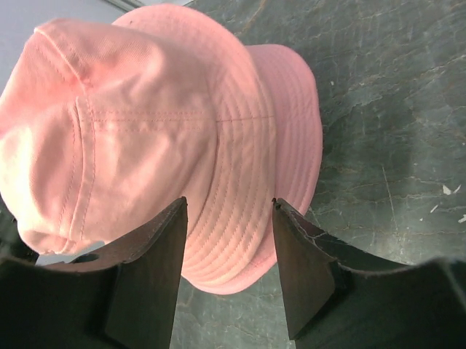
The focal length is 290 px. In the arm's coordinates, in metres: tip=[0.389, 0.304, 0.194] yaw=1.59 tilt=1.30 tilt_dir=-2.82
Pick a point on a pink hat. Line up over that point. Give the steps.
Pink hat: pixel (138, 113)
Spot straight below the gripper: (370, 228)
Offset right in the picture ≈ -0.025 m
Offset up in the picture ≈ 0.049 m
Picture right, in the arm's axes = (cos(yaw), sin(yaw)) = (cos(1.59), sin(1.59)) = (-0.019, 1.000)
Picture up, in the arm's axes = (-sin(yaw), cos(yaw)) = (-1.000, -0.019)
Move = offset right * picture right + offset up * picture up = -0.025 * (-0.019, 1.000) + 0.049 * (-1.000, -0.019) = (-0.049, -0.026) m
Target = tip + move = (0.389, 0.304) + (-0.049, -0.026) = (0.340, 0.278) m
Distance to move = sqrt((-0.049)^2 + (-0.026)^2) = 0.055 m
Lined up already (within 0.02 m)? 0.055 >= 0.02, so no
